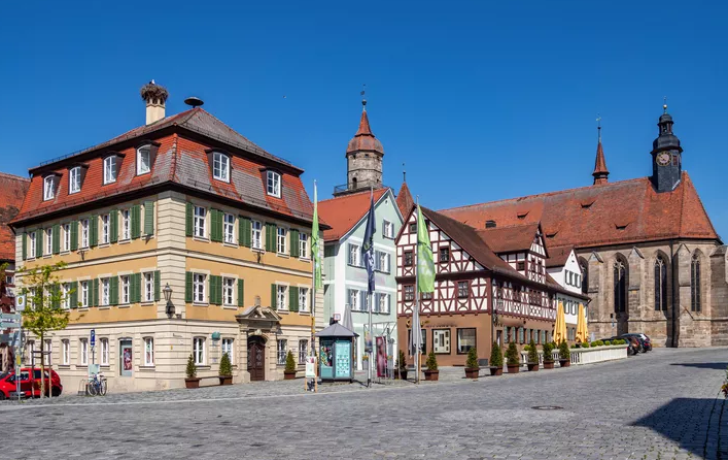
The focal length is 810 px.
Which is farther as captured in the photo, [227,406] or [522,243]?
[522,243]

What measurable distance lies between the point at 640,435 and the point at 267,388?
19.6 meters

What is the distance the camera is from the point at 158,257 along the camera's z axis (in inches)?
1313

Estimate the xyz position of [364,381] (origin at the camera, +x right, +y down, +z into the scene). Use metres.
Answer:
(0.00, 6.48, 34.75)

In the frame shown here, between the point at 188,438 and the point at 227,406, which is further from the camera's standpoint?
the point at 227,406

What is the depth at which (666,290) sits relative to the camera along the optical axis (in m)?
75.2

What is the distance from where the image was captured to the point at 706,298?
73.0 m

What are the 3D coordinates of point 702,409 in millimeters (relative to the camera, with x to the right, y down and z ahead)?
(7608, 4036, 18181)

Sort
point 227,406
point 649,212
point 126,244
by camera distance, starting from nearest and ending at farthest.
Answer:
1. point 227,406
2. point 126,244
3. point 649,212

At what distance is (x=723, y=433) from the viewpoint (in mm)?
14028

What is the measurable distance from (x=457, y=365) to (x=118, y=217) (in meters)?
23.2

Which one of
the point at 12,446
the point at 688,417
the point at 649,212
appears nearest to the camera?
the point at 12,446

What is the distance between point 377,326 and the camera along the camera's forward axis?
5113 centimetres

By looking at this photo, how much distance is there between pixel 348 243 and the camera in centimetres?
4856

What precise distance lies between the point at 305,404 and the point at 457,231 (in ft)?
111

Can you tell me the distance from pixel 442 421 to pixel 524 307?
38.7 metres

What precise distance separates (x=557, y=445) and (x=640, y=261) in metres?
67.2

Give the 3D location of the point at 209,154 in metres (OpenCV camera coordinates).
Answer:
(-6.87, -3.36, 35.92)

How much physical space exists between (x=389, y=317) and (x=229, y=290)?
18.2m

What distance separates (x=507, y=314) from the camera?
166ft

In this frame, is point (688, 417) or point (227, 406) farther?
point (227, 406)

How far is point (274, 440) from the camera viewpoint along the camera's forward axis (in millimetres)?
13714

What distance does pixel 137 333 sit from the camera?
33907 mm
